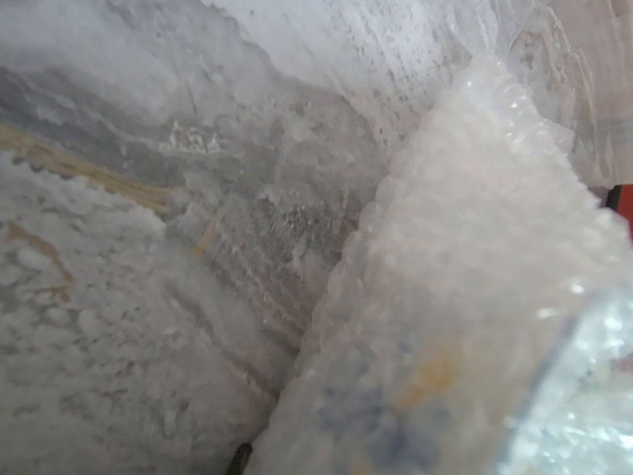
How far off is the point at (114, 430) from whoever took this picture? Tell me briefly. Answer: 7.2 cm, roughly.
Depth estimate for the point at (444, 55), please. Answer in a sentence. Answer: I'd estimate 14.6 cm.
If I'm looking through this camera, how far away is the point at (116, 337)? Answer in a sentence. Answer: The camera is 7.2 cm from the point at (116, 337).
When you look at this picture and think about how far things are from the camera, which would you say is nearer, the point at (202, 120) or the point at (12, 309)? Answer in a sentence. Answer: The point at (12, 309) is nearer.
